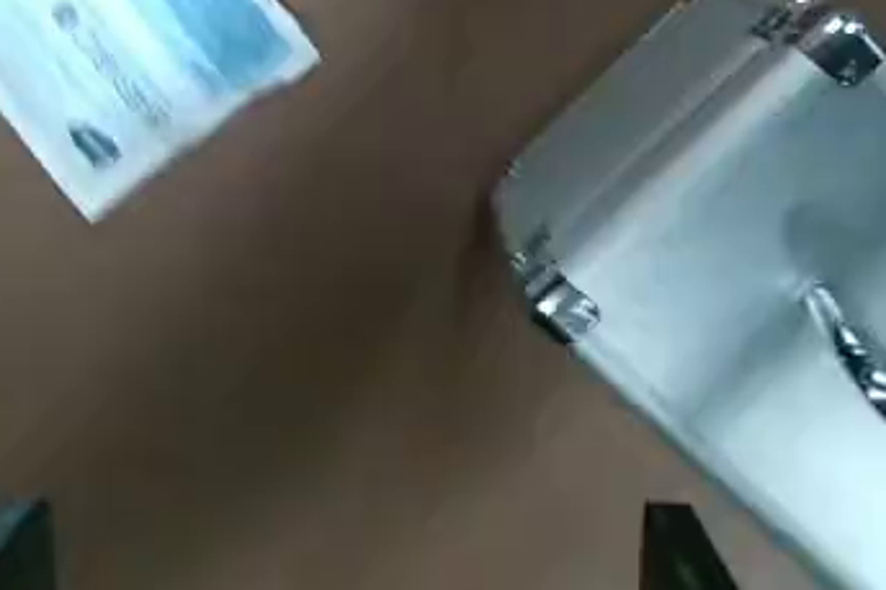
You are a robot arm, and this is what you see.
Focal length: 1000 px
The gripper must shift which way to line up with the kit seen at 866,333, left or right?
Right

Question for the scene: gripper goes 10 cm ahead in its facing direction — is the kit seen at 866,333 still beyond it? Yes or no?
Yes

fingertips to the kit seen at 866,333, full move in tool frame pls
17.6 cm to the right / 2.9 cm down / 21.6 cm forward

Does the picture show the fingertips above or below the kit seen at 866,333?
Below

